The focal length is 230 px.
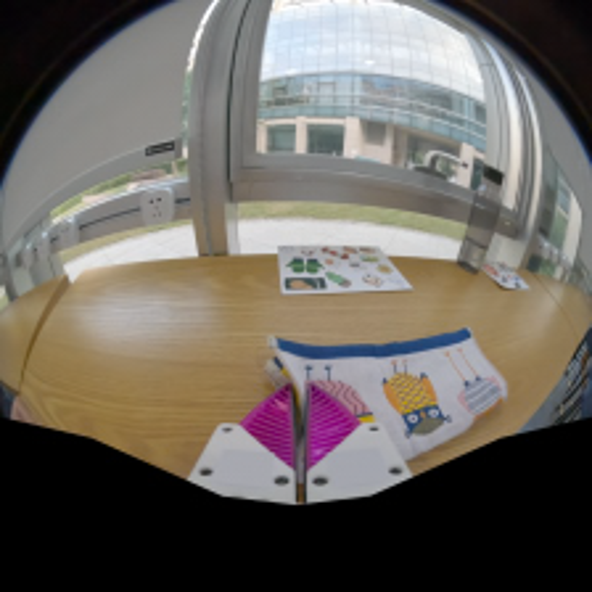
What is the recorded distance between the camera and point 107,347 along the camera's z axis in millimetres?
217

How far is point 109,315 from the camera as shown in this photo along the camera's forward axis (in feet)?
0.862

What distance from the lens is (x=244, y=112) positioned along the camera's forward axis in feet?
1.028

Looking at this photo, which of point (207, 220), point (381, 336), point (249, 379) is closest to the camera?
point (249, 379)

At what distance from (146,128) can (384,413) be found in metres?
0.491

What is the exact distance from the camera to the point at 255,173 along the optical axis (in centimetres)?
37.8

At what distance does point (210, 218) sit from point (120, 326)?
240 millimetres

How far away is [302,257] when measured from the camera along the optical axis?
405 millimetres

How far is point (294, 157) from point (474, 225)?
40.6cm

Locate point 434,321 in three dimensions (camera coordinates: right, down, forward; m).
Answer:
(0.196, 0.036, 0.284)

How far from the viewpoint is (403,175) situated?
0.418 metres

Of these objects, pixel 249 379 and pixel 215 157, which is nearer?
pixel 249 379

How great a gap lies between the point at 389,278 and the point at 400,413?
241 mm

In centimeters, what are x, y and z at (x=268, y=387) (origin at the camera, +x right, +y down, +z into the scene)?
(-2.7, 8.7, 20.6)

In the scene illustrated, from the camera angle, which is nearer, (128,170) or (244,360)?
(244,360)

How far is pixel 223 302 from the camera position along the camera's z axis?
0.302 meters

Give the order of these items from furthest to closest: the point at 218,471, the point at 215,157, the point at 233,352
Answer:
1. the point at 215,157
2. the point at 233,352
3. the point at 218,471

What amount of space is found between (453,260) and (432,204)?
0.140 metres

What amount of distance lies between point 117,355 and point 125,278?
193mm

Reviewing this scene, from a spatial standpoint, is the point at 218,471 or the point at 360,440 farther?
the point at 360,440

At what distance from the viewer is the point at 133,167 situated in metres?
0.257

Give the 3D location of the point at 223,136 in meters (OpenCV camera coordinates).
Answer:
(-0.123, -0.267, 0.305)

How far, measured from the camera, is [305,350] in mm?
225
